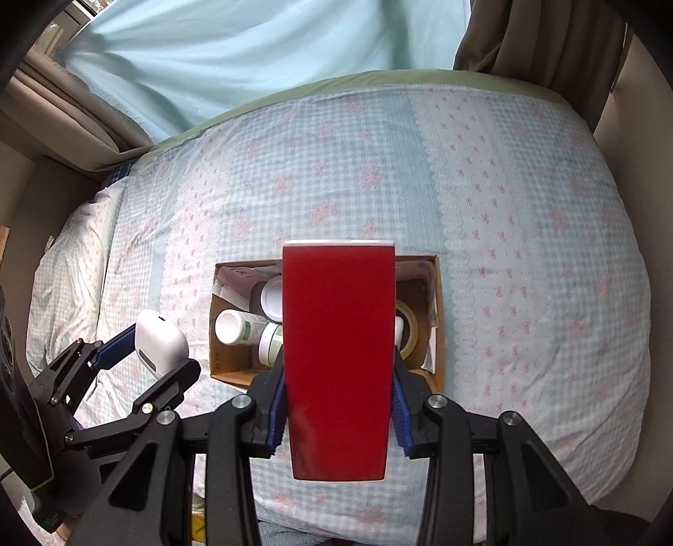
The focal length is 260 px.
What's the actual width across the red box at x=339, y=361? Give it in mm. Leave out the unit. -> 39
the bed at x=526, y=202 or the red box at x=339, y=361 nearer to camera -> red box
